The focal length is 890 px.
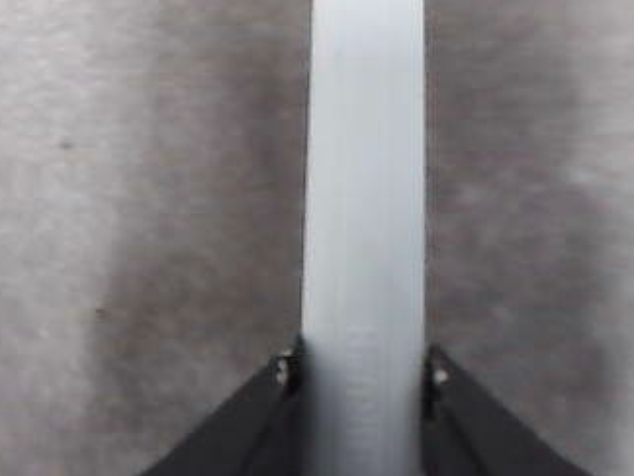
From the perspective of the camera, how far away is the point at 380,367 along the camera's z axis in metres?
0.118

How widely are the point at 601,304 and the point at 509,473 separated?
0.287 ft

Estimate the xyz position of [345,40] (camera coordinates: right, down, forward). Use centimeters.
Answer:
(0.4, -2.8, 12.2)

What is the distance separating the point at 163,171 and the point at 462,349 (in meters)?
0.067

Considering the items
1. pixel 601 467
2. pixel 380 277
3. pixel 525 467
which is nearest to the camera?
pixel 525 467

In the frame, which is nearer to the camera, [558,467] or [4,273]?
[558,467]

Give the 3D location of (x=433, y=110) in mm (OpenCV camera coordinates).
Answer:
(24, -26, 180)

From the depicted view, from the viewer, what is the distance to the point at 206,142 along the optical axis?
17.6cm

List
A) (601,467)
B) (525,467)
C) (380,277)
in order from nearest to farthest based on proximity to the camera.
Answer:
(525,467) → (380,277) → (601,467)

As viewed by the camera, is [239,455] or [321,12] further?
[321,12]

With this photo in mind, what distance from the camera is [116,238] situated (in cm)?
17.1

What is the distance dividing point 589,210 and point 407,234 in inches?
2.77

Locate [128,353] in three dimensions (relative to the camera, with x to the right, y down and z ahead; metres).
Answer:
(-0.034, 0.021, 0.165)

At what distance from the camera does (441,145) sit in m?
0.179

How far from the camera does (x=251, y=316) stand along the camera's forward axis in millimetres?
168

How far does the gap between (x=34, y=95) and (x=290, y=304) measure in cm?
6.6

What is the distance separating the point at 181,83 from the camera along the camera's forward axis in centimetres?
17.9

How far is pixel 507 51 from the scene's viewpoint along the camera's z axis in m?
0.185

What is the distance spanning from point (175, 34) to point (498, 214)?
75 mm

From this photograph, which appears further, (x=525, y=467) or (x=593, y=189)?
(x=593, y=189)

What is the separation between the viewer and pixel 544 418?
0.165m

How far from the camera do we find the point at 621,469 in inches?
6.43
